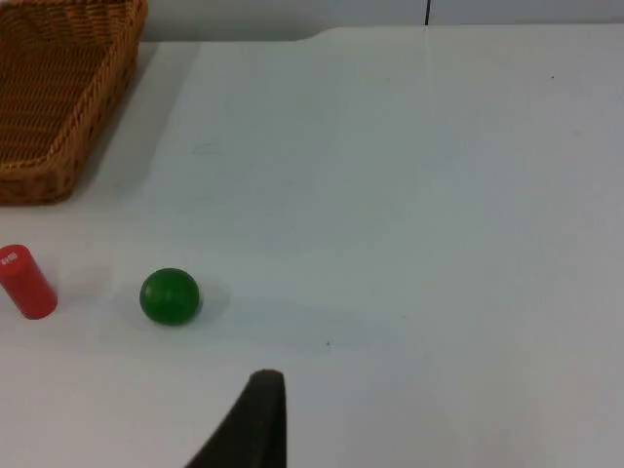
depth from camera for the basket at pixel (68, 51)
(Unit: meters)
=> 0.719 m
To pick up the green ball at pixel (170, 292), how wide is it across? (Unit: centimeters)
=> 4.4 cm
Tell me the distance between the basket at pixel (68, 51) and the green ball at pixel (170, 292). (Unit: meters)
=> 0.427 m
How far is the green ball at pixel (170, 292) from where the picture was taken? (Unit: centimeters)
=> 44.4 cm
